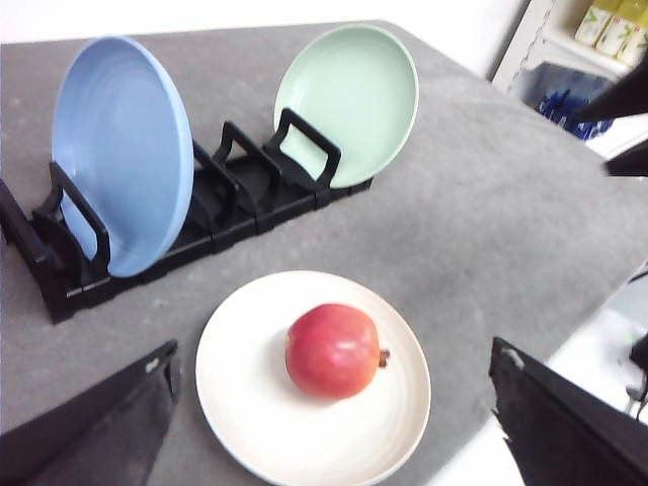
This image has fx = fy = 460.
Suppose a fan blew on the blue plate near (119, 132) from the side that faces away from the centre of the picture. Which way would it get pushed, right or left? right
Which of the image's two halves, left or right, should you print if you want the blue plate near (119, 132) in the print? left
